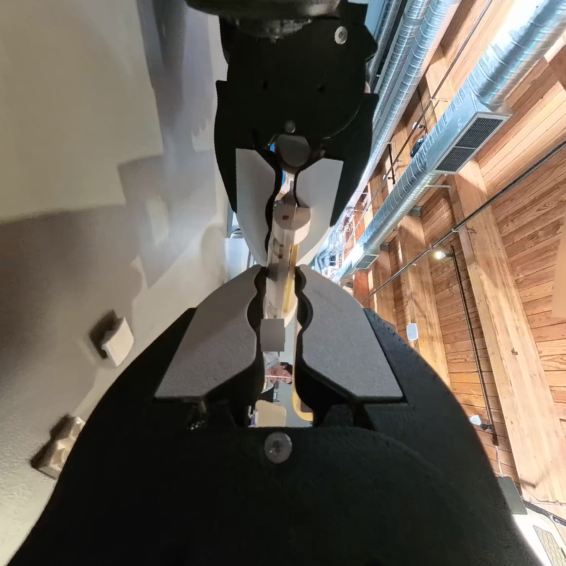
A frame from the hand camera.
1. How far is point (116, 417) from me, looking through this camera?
I'd estimate 2.3 inches.
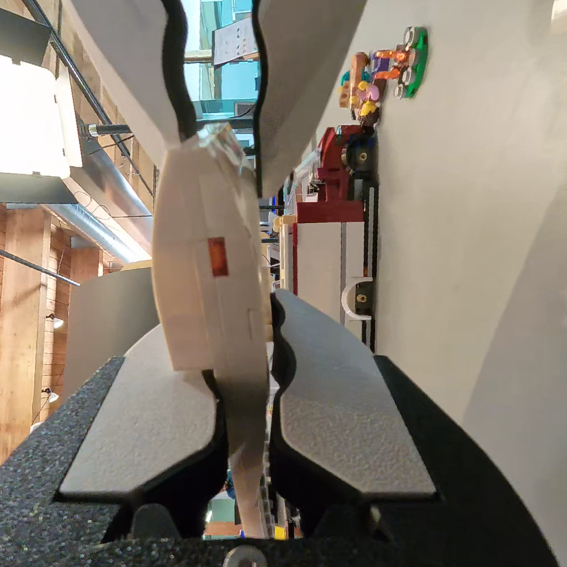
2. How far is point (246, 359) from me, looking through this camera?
I'd estimate 3.3 inches.
